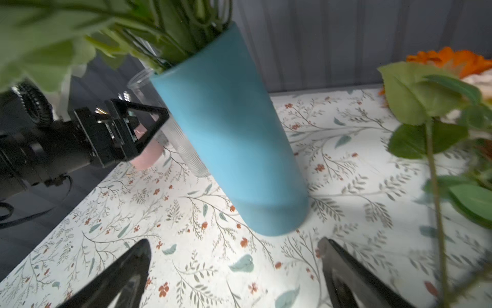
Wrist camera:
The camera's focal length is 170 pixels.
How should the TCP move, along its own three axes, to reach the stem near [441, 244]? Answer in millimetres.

right 194 millimeters, down 59 millimeters, forward 43 millimeters

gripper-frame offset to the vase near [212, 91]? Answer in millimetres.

left 14 millimeters, up 69 millimeters, forward 53 millimeters

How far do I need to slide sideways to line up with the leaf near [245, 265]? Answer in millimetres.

right 12 millimeters

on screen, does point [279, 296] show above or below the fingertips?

below

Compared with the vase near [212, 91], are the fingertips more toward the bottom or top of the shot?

bottom

